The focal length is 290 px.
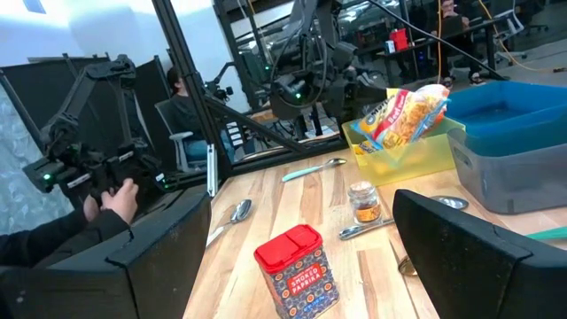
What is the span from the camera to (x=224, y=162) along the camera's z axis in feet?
2.683

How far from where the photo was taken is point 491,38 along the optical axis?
136.70 inches

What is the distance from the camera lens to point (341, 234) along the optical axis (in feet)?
1.361

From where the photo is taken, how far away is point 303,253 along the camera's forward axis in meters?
0.278

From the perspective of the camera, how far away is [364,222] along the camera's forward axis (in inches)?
16.44

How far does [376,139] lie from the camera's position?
53.1 cm

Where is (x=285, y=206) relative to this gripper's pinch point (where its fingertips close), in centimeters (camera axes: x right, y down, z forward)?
(-0.5, 7.4, 44.9)

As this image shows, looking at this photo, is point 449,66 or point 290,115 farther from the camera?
point 449,66

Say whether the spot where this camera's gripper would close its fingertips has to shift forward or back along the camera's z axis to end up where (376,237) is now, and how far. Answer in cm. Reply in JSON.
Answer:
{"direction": "forward", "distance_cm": 27.9}

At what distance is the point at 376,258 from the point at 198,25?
387.0 centimetres

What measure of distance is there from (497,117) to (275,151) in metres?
0.540

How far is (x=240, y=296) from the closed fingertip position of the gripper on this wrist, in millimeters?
308

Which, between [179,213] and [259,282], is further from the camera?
[259,282]

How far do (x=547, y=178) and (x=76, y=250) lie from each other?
0.628m

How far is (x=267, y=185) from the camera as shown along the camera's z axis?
0.684 m

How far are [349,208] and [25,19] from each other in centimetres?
395.7

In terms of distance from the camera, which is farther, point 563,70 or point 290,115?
point 563,70

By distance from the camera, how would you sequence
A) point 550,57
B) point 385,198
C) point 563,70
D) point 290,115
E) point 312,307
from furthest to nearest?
point 550,57, point 563,70, point 290,115, point 385,198, point 312,307

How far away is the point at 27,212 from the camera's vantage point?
6.898 feet

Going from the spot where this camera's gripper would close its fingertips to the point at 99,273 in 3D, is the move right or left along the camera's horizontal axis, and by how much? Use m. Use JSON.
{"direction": "left", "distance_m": 0.043}

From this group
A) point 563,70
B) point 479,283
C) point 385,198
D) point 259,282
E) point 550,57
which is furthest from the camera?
point 550,57

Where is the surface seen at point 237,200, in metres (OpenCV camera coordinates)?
(-0.102, 0.096, 0.652)

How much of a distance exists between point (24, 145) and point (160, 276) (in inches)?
114.96

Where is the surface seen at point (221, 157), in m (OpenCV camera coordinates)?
(-0.175, -0.003, 0.814)

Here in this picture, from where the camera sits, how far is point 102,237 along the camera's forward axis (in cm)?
44.9

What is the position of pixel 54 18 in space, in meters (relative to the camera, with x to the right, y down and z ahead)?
(-2.565, -1.572, 3.190)

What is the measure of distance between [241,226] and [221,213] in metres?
0.095
